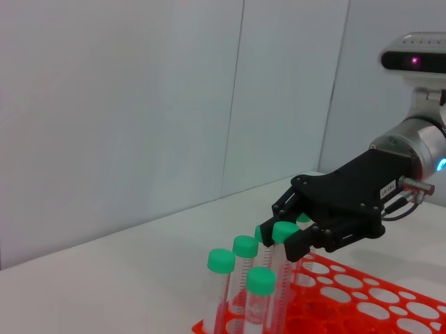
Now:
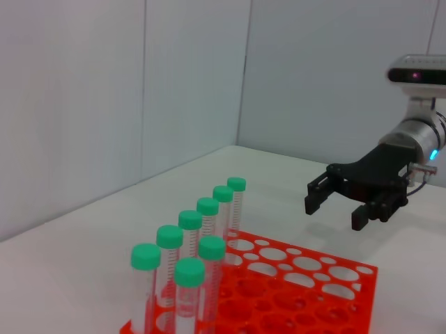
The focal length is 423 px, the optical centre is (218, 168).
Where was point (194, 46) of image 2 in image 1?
[285, 71]
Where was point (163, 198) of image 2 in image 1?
[241, 215]
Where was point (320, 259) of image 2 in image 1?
[399, 293]
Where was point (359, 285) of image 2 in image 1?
[438, 324]
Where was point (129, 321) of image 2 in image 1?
[201, 321]
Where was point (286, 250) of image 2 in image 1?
[362, 279]
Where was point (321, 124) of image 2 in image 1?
hidden
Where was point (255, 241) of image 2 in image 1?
[331, 266]
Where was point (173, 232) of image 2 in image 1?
[249, 242]
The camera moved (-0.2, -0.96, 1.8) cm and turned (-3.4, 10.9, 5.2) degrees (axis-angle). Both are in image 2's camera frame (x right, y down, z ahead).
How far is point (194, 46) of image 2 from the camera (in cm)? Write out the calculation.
Same point in image 1: (285, 71)
Lens distortion: small
Corrected for the turn = (285, 71) rotated by (3.4, -10.9, -5.2) degrees = (194, 43)
Parallax in y = 43 − 46 = -3 px, too small to triangulate
Depth ≈ 80.3 cm
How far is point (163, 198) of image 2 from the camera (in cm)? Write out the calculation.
Same point in image 1: (241, 215)
Lens distortion: small
Corrected for the turn = (241, 215) rotated by (3.4, -10.9, -5.2) degrees = (163, 191)
Parallax in y = 191 − 198 = -7 px, too small to triangulate
Depth ≈ 69.5 cm
